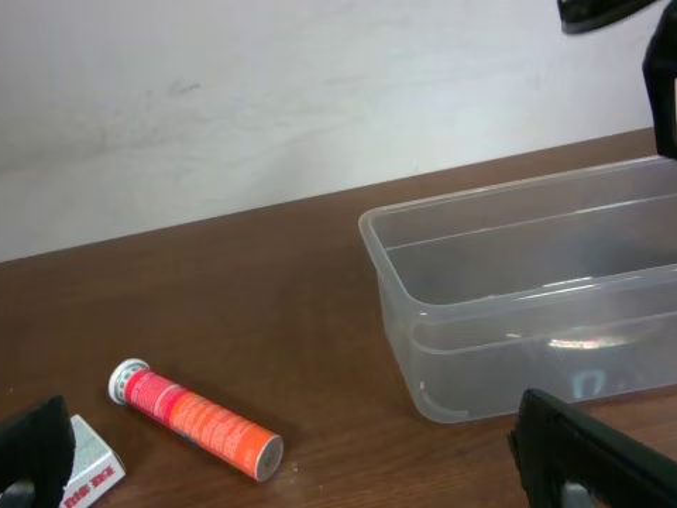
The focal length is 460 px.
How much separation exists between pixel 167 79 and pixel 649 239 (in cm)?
51.2

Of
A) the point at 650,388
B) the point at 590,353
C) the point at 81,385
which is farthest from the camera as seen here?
the point at 81,385

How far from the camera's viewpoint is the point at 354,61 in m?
0.566

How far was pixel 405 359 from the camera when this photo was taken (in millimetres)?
283

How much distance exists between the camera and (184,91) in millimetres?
536

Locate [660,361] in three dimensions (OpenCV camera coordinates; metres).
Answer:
(0.190, 0.064, 0.287)

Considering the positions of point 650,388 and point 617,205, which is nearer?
point 650,388

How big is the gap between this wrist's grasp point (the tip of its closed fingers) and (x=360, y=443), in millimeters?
207

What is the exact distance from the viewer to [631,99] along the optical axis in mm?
671

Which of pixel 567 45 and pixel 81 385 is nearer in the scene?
pixel 81 385

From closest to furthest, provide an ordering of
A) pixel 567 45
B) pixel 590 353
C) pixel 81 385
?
1. pixel 590 353
2. pixel 81 385
3. pixel 567 45

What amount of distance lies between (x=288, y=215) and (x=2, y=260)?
1.287 ft

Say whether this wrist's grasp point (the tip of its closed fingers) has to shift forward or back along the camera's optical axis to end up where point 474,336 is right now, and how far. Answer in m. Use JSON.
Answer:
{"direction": "forward", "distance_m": 0.156}

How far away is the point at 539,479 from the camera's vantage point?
0.090 meters

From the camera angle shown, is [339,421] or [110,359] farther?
[110,359]

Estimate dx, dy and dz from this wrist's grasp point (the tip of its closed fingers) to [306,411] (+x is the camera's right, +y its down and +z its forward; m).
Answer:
(-0.013, 0.073, 0.214)

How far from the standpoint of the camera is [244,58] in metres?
0.536

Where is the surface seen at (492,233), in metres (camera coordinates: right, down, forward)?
(0.118, -0.016, 0.365)

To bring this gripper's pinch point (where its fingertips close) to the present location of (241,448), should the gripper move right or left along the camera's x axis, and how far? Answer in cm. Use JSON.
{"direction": "left", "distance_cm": 4.7}

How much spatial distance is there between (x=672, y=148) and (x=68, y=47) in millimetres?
569

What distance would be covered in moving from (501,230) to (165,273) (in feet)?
1.129

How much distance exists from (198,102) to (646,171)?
1.505 ft

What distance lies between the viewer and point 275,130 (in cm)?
58.2

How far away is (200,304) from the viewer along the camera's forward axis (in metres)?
0.436

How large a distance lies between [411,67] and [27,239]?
54.8 cm

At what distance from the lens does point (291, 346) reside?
0.368m

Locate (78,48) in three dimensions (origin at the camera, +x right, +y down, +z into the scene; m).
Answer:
(-0.294, -0.232, 0.491)
